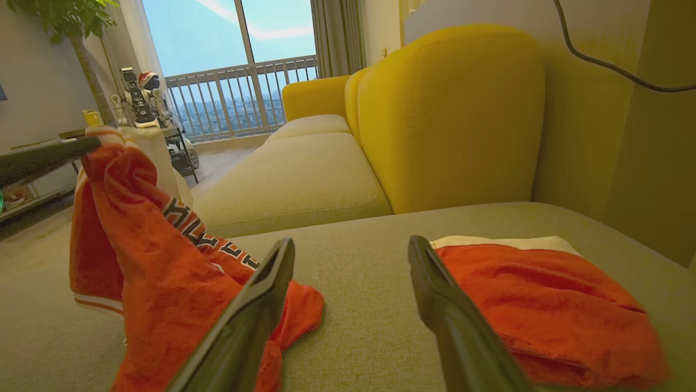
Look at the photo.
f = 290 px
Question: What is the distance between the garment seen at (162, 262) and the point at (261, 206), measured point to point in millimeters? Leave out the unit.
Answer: 478

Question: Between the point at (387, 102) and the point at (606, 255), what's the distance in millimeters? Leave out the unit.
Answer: 496

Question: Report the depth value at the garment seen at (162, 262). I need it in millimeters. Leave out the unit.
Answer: 226

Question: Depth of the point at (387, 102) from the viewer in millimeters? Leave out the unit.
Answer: 674

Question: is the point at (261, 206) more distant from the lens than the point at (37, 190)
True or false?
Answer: False

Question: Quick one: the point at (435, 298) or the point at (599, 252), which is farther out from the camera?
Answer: point at (599, 252)

